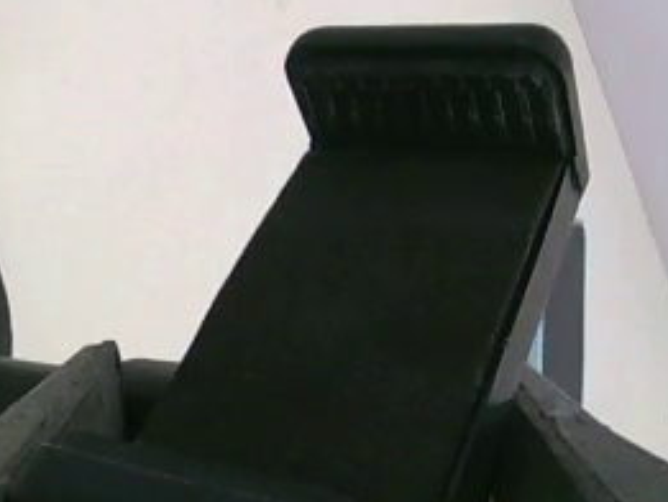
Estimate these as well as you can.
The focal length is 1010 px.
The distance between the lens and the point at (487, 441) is 0.115 meters.
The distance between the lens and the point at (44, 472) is 0.095 meters.
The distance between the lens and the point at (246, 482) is 0.091 meters.
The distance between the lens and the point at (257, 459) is 0.111 meters.
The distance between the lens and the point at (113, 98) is 0.318 meters.
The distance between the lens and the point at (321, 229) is 0.133 meters.
